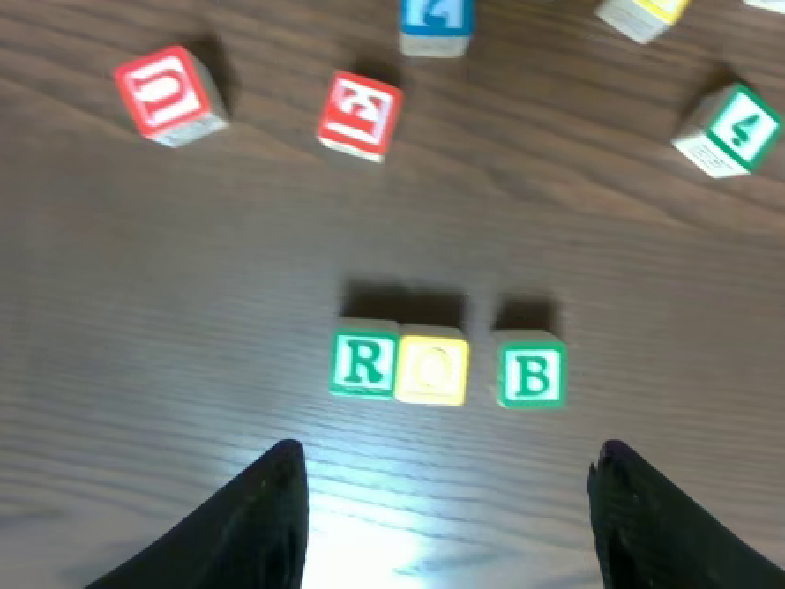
In this picture, the green block near (364, 344) is positioned, with respect to the red-lettered cube near (168, 89), to the right.
The answer for where the green block near (364, 344) is vertically in the image relative to the red-lettered cube near (168, 89) is down.
